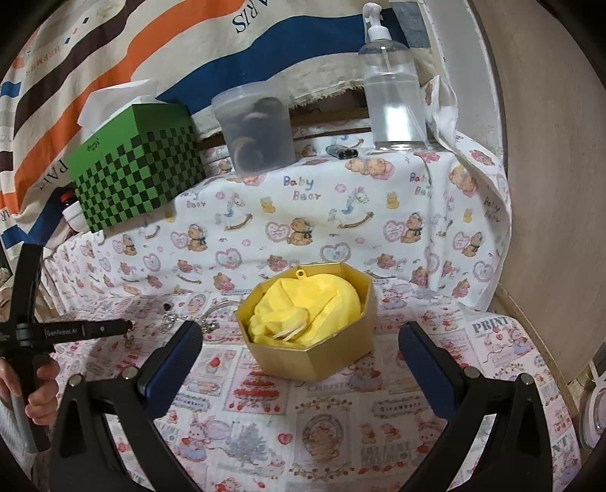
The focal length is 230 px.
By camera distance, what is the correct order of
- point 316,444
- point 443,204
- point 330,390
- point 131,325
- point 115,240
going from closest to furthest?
point 316,444 < point 330,390 < point 443,204 < point 131,325 < point 115,240

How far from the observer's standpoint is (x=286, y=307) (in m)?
0.226

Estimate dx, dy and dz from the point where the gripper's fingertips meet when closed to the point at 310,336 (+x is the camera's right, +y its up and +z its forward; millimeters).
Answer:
(7, -33, 62)

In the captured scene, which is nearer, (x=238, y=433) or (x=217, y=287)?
(x=238, y=433)

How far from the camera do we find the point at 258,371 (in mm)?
185

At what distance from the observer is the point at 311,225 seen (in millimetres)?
250

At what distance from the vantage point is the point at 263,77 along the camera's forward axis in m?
0.244

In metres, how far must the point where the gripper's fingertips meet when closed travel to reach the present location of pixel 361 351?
0.075

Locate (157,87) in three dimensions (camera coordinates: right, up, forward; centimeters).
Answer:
(-20.9, 24.5, 22.1)

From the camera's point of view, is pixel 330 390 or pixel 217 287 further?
pixel 217 287

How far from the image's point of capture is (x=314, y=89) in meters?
0.224

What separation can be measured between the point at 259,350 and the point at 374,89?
295mm

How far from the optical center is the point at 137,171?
20.5 centimetres

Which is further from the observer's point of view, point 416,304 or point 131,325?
point 131,325

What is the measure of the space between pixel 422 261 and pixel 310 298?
0.487 ft

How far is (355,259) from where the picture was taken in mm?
271

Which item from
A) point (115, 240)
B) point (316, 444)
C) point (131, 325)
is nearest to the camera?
point (316, 444)

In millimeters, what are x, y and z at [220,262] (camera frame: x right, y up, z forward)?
(-104, -9, 287)

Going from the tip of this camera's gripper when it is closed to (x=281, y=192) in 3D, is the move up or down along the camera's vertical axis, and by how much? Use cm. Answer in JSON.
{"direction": "up", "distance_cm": 10.0}

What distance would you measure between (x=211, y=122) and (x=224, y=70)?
8.3 centimetres

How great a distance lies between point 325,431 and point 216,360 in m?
0.126

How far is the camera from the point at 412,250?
0.255m

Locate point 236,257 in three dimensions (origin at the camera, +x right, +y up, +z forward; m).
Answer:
(-0.080, -0.003, 0.281)

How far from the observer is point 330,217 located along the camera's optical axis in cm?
23.7

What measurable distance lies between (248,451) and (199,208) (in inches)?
9.86

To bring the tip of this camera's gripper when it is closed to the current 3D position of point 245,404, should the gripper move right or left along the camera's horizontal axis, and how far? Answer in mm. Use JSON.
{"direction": "left", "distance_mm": 46}

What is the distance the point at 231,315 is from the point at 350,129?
0.305m
